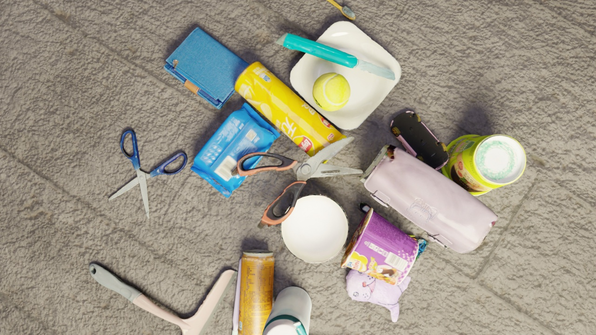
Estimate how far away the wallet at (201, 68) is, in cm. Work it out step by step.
Edges: (175, 49), (234, 91)
Real span across the view ≈ 13.5 cm
Apparent span = sqrt((234 - 175)^2 + (91 - 49)^2) = 72 px
Focal length ≈ 430 px
Distance from the camera = focal length * real span / apparent span = 430 * 13.5 / 72 = 80.6 cm
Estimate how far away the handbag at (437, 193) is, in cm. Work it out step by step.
Edges: (371, 162), (484, 240)
Real span across the view ≈ 22.5 cm
Apparent span = sqrt((484 - 371)^2 + (240 - 162)^2) = 137 px
Distance from the camera = focal length * real span / apparent span = 430 * 22.5 / 137 = 70.6 cm
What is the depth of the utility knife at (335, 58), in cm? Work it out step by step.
Edges: (279, 37), (395, 74)
Real span across the view ≈ 21.5 cm
Apparent span = sqrt((395 - 279)^2 + (74 - 37)^2) = 122 px
Distance from the camera = focal length * real span / apparent span = 430 * 21.5 / 122 = 75.8 cm
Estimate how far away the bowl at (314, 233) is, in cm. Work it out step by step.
Edges: (314, 194), (314, 263)
Real span across the view ≈ 12.1 cm
Apparent span = 263 - 194 = 69 px
Distance from the camera = focal length * real span / apparent span = 430 * 12.1 / 69 = 75.4 cm
